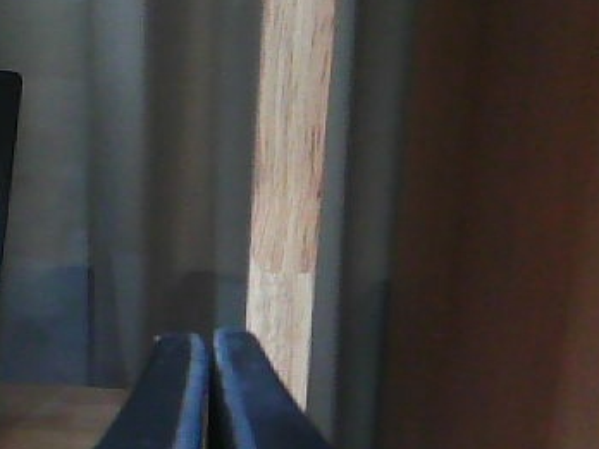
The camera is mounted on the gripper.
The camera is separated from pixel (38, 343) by 0.661 m.
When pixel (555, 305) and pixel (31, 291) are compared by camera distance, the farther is pixel (31, 291).
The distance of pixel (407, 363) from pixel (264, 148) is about 0.495 m.
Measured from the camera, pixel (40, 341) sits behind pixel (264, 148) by 0.410 m.
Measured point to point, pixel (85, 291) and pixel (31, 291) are 0.041 m apart.
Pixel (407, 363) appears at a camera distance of 0.717 m.
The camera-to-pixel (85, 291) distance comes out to 0.648 m.
